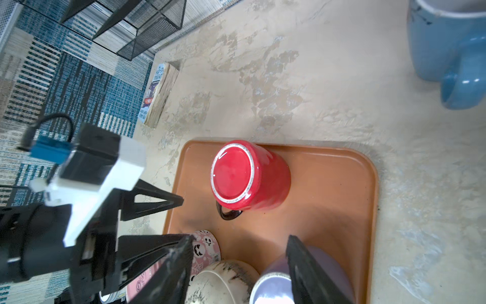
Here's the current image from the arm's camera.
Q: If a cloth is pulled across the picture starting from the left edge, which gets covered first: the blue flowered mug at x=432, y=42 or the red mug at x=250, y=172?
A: the red mug
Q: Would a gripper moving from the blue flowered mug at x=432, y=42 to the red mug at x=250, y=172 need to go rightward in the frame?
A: no
